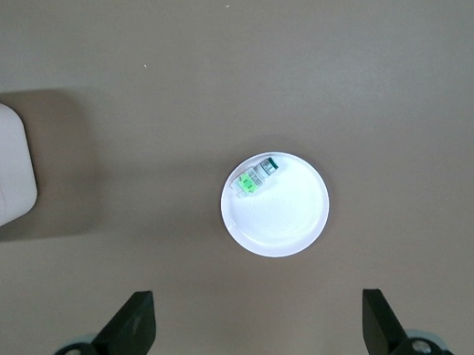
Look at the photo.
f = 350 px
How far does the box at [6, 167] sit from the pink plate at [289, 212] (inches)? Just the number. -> 17.6
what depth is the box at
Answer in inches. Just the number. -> 21.0
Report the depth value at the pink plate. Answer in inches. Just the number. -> 24.5
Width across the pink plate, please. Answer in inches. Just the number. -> 7.3
